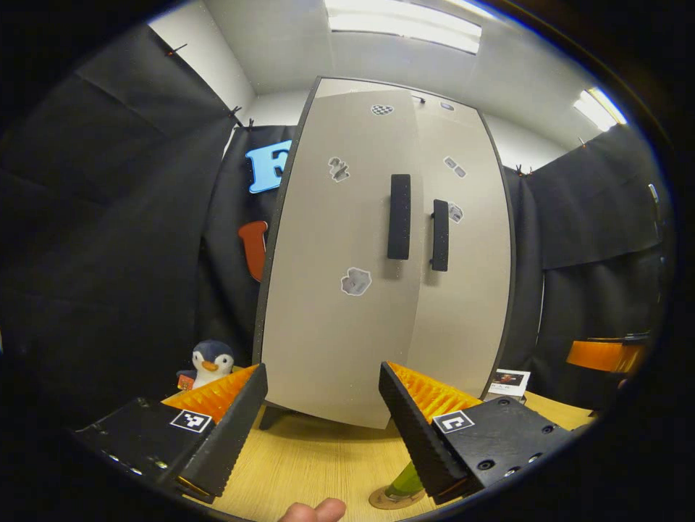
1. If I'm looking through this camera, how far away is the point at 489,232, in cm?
43.1 cm
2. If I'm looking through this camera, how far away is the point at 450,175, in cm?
44.2 cm
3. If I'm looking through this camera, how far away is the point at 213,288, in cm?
97.4 cm
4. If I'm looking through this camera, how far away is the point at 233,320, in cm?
98.4 cm
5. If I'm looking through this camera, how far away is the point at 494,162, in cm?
45.5 cm
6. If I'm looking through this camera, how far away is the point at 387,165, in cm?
38.1 cm
